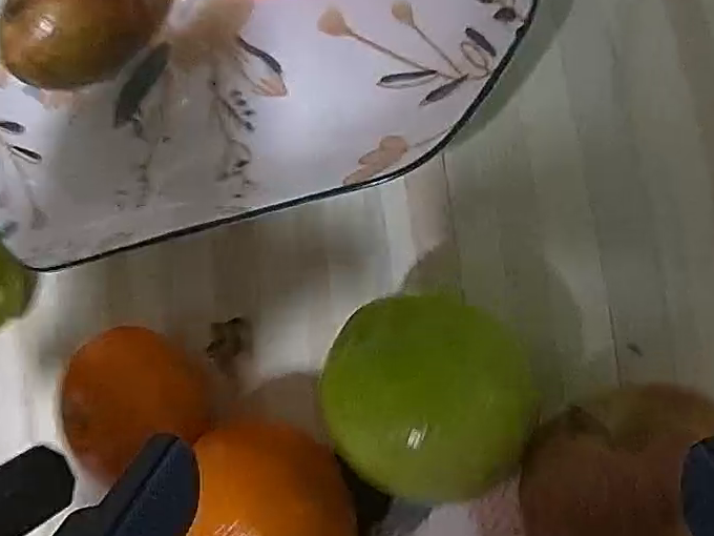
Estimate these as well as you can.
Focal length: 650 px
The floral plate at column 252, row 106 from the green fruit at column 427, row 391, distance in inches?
5 inches
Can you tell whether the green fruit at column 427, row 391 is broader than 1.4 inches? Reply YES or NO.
YES
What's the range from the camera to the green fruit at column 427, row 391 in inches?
6 inches
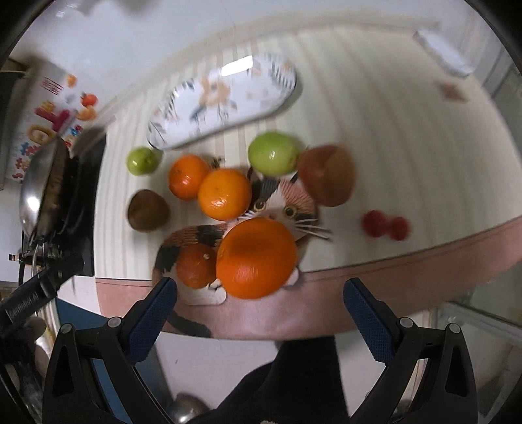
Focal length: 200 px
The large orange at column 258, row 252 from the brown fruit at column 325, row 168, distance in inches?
4 inches
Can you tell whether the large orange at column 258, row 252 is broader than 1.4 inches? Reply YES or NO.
YES
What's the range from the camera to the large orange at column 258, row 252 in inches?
7 inches
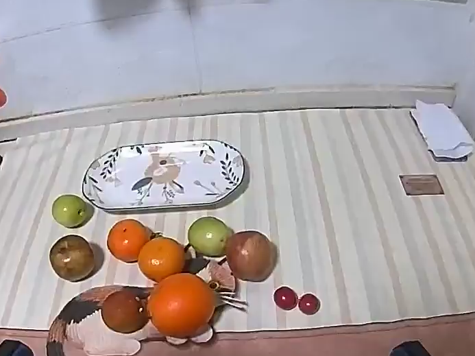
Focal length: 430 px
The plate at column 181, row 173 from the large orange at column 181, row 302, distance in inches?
12 inches
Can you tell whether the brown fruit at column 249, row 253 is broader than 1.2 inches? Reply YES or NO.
YES
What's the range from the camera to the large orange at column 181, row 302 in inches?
20 inches
